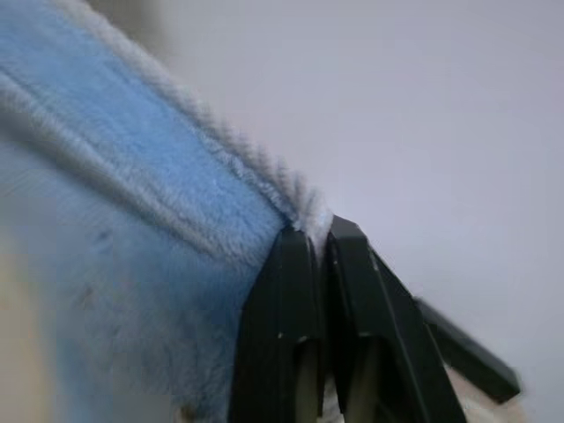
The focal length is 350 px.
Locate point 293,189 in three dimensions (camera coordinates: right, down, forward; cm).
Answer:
(0.3, -0.5, 8.4)

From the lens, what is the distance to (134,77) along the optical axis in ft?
0.280

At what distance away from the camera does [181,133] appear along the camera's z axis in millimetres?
93

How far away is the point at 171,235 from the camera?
0.093 m

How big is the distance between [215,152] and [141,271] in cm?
4.0

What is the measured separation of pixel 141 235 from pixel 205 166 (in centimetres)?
2.8

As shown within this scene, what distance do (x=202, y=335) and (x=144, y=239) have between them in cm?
3.1

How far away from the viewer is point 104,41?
87 mm

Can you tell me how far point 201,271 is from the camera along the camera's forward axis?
0.299 feet

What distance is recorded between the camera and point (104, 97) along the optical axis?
3.42 inches

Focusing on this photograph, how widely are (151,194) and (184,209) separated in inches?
0.40

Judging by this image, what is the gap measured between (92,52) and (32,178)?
0.050 meters

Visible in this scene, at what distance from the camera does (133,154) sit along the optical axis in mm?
90

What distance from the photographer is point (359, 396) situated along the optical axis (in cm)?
6.3

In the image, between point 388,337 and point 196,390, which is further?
point 196,390

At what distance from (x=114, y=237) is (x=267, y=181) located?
0.051 m

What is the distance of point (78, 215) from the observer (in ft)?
0.349

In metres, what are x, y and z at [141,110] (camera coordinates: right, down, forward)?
(-0.035, -0.026, 0.089)

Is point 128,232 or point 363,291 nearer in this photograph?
point 363,291

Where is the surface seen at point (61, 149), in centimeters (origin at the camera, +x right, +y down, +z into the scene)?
(-5.9, -1.7, 9.4)
